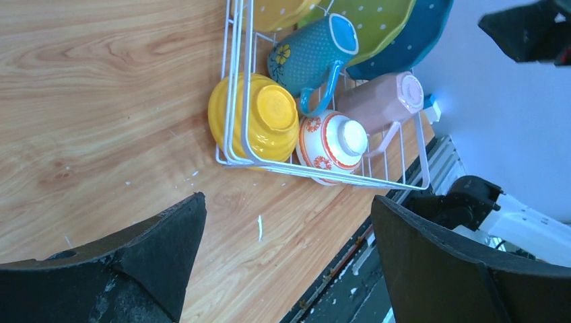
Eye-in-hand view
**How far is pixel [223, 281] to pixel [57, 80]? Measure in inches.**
~10.3 inches

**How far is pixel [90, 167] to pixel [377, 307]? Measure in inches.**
~17.5 inches

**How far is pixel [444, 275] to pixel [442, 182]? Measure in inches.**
~27.7 inches

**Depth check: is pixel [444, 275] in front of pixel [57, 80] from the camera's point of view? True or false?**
True.

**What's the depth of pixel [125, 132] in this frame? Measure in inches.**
Its depth is about 11.8 inches.

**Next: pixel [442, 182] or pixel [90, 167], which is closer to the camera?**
Pretty sure it's pixel [90, 167].

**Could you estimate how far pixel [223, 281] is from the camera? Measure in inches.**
About 12.9 inches.

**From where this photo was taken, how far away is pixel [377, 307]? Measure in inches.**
That's 18.4 inches.

